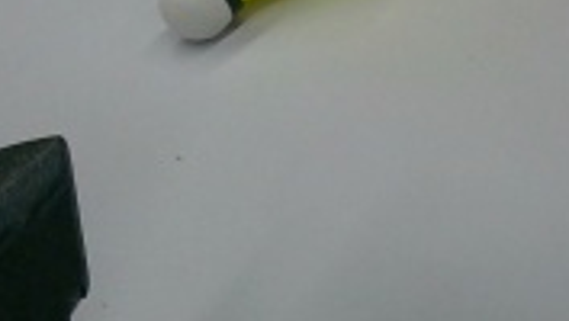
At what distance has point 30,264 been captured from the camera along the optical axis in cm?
8.3

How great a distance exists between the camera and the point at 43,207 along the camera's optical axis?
0.088 meters

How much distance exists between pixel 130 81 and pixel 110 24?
47 mm

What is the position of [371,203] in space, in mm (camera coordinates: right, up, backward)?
(24, -12, -187)

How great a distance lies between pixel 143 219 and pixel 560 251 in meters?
0.114

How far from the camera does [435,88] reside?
0.217 m

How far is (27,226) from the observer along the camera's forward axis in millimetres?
83

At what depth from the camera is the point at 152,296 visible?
180 millimetres

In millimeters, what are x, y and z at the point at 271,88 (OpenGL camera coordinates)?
(-4, 24, -236)

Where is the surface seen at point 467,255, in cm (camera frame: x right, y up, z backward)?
(4.5, -2.3, -16.7)

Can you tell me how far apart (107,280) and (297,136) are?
6.9 cm

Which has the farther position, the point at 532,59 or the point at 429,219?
the point at 532,59

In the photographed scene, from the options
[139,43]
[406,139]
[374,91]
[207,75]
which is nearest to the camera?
[406,139]

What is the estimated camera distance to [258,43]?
0.259 meters

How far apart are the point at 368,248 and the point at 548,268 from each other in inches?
1.74

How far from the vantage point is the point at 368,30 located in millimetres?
250

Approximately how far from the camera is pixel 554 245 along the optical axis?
0.535 feet

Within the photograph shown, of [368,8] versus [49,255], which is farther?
[368,8]

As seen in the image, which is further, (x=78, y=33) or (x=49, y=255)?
(x=78, y=33)

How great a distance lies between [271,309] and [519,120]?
9.1cm

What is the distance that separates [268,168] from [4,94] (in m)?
0.119

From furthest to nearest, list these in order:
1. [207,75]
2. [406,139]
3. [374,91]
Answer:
[207,75], [374,91], [406,139]

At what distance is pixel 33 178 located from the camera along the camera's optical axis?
8.7 cm
